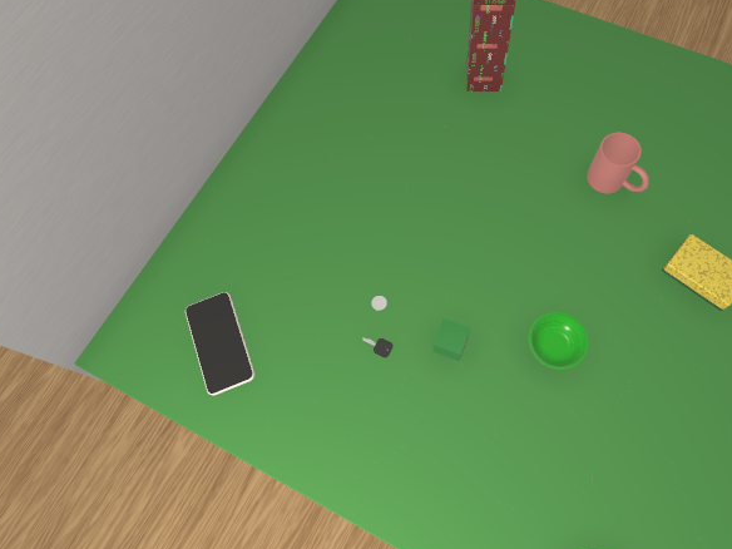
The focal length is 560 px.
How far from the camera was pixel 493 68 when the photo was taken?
100.2 centimetres

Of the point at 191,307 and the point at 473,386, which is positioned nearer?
the point at 473,386

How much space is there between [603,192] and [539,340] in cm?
29.6

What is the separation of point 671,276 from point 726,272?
0.080m

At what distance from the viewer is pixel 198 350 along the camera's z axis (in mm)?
925

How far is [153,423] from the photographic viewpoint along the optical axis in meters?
1.616

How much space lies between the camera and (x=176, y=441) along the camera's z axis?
1589mm

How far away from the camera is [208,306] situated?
95.1cm

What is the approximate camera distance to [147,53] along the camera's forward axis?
2.656ft

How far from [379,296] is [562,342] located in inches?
11.89

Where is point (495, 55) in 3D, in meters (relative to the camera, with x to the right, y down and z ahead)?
(0.227, -0.381, 0.973)

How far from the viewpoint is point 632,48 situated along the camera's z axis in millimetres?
1062

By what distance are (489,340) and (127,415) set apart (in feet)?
3.858

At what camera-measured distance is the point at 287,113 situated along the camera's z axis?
1089 mm

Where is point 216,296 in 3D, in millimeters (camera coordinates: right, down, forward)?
(-245, 37, 956)
